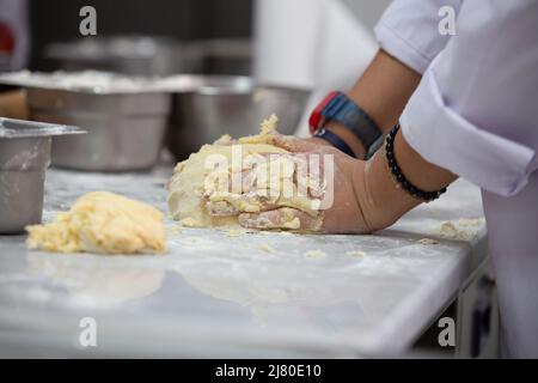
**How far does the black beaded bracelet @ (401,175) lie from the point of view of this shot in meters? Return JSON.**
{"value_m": 1.41}

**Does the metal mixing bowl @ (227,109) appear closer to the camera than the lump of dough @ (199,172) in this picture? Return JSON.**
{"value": false}

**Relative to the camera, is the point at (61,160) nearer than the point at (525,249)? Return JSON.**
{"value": false}

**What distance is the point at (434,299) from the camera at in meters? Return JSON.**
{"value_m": 1.26}

